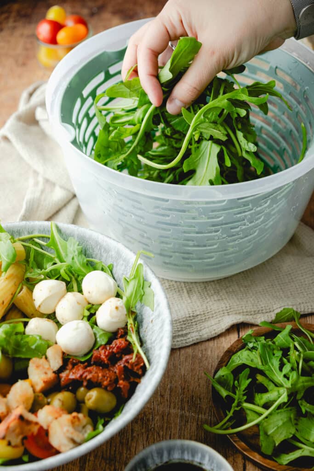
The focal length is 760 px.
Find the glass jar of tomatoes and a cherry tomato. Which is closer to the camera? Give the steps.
Glass jar of tomatoes: at (59, 35), depth ≈ 94.2 cm
Cherry tomato: at (40, 445), depth ≈ 45.6 cm
Compare the depths: 45.6 < 94.2
Closer: cherry tomato
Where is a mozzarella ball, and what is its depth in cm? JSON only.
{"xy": [76, 337], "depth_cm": 49.7}
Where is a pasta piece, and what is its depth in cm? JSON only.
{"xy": [26, 303], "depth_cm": 53.0}
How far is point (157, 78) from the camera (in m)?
0.594
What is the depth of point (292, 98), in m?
0.689
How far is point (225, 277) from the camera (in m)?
0.646
